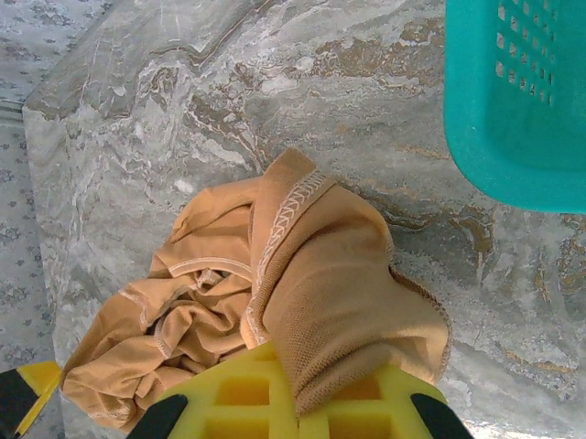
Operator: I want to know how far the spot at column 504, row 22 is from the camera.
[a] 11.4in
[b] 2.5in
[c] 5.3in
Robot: c
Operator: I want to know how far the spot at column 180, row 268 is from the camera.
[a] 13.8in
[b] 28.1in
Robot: a
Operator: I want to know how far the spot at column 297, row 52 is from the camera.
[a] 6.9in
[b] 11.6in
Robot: b
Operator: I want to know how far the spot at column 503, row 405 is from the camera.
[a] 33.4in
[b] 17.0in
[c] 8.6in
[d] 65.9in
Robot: c
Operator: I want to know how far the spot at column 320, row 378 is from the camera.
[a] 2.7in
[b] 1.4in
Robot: a
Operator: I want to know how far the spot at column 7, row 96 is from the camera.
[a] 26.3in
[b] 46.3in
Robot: a
